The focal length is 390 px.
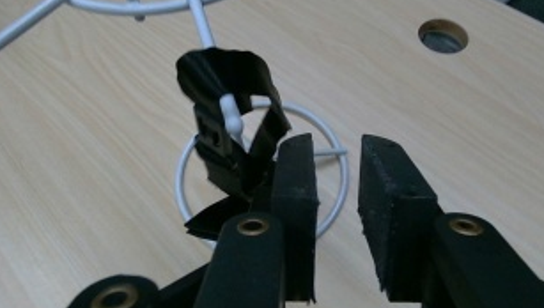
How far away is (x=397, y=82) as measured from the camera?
34.6 cm

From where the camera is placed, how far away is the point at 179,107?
353mm

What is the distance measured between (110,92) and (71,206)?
0.368 feet

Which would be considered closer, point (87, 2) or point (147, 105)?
point (87, 2)

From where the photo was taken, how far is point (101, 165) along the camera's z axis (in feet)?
1.085

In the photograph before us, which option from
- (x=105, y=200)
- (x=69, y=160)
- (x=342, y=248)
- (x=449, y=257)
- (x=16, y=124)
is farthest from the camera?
(x=16, y=124)

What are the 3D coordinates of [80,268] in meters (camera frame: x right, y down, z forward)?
(-0.136, 0.082, 0.289)

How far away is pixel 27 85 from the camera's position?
38.2 centimetres

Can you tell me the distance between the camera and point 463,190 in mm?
290

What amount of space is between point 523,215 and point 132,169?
30.9cm

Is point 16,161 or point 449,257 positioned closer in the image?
point 449,257

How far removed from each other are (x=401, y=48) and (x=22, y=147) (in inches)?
13.96

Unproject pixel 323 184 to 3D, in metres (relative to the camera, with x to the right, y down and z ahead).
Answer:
(0.041, 0.024, 0.303)

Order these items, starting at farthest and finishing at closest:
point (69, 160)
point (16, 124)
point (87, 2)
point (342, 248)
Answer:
point (16, 124), point (69, 160), point (342, 248), point (87, 2)

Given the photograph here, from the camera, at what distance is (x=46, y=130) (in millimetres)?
354

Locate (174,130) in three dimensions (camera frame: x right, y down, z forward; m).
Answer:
(-0.084, -0.021, 0.342)

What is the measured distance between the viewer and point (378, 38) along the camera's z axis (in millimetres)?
374

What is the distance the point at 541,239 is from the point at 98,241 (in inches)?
12.82

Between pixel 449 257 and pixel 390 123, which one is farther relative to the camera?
pixel 390 123

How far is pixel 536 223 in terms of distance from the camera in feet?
0.891

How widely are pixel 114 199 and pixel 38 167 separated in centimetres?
7.7

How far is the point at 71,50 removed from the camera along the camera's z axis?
0.401m

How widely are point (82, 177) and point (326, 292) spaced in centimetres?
21.5
